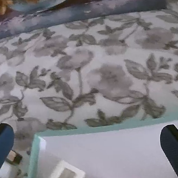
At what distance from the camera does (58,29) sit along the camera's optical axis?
38.9 cm

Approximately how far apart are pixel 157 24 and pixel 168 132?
30.0 cm

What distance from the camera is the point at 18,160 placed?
0.238 m

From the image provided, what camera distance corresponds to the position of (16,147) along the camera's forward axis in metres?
0.257

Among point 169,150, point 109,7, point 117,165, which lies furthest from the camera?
point 109,7

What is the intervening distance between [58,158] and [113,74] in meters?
0.158

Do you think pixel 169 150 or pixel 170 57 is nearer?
pixel 169 150

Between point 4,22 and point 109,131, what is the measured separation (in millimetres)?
370

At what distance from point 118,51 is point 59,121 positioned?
0.526 ft

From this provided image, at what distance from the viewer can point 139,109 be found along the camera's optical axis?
0.249 meters

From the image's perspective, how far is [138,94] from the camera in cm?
26.2

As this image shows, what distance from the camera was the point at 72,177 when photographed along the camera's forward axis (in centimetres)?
19.3

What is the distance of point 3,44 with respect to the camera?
40.9 centimetres

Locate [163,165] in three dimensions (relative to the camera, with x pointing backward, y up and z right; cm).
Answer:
(-19.8, -9.9, 9.5)

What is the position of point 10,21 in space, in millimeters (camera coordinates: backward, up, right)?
(-390, 167, -198)

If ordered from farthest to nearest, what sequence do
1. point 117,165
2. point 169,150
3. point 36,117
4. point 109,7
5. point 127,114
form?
point 109,7 > point 36,117 > point 127,114 > point 117,165 > point 169,150

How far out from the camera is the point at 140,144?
0.220m

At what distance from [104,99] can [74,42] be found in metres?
0.147

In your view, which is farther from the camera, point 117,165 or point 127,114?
point 127,114

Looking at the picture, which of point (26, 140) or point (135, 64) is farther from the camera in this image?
point (135, 64)

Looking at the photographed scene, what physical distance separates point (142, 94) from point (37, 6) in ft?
0.982

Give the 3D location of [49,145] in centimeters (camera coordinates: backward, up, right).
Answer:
(-24.4, -8.3, -5.8)

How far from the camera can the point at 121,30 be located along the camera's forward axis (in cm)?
34.1
